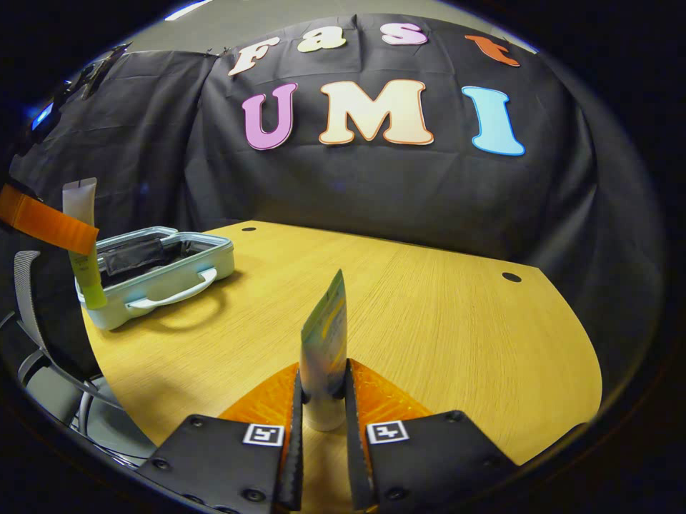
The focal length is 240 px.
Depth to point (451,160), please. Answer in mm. 572 millimetres
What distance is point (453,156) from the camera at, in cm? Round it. 57 centimetres
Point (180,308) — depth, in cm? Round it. 30 centimetres
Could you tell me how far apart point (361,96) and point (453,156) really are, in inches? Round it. 14 inches
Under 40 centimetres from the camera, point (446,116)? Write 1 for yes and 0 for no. 0
